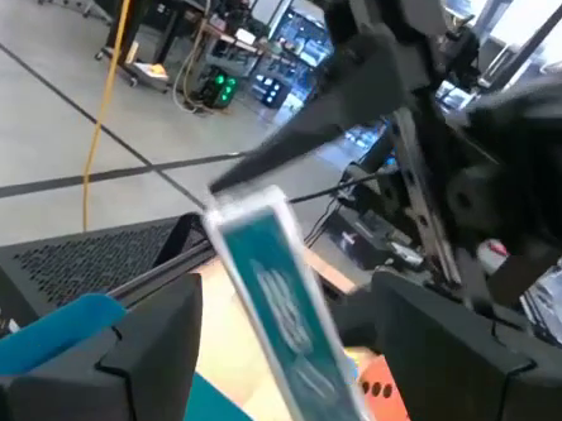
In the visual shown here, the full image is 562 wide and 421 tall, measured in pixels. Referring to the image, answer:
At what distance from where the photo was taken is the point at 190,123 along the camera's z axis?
396.8 centimetres

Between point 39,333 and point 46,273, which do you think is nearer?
point 39,333

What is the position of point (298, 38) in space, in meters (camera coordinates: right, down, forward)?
(0.202, -2.154, 5.175)

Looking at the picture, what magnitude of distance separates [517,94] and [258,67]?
539.5cm

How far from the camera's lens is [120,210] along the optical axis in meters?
2.133

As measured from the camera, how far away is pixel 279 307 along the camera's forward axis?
96 millimetres

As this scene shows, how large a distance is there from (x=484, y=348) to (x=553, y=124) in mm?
105

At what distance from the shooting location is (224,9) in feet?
14.274

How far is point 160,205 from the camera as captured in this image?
240.6 centimetres

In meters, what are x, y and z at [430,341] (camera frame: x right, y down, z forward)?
(0.028, 0.025, 0.079)

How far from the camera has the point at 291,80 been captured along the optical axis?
531.9 centimetres

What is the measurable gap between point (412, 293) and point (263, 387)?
0.403 m

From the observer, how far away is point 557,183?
148 mm

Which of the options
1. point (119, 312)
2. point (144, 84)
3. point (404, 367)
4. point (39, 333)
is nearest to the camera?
point (404, 367)

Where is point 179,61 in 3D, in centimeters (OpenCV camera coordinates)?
(-114.0, -166.0, 448.3)

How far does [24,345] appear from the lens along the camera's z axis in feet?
0.909

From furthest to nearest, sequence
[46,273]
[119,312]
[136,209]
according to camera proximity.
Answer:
[136,209] → [46,273] → [119,312]

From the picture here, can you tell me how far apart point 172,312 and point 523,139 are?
5.49 inches

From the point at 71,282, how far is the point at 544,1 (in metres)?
4.475

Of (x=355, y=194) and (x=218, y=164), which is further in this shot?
(x=218, y=164)

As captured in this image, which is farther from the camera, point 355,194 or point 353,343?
point 355,194

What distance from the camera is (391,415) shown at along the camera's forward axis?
0.474 m

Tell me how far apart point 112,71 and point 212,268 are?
710 millimetres
